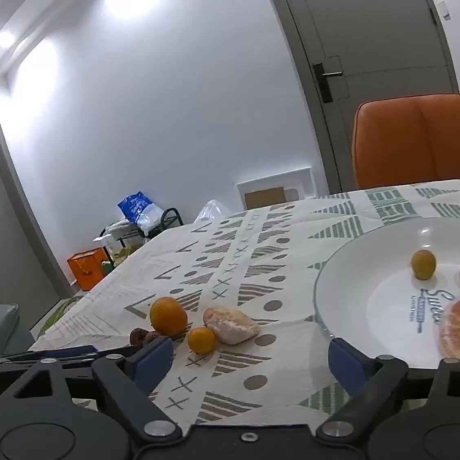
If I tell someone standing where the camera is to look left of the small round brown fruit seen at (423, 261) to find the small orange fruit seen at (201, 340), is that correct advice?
Yes.
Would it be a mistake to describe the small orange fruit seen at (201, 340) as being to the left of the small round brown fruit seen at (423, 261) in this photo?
No.
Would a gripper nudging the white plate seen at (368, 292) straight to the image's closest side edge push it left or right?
Right.
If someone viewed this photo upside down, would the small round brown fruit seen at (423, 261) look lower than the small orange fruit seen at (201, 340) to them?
Yes.
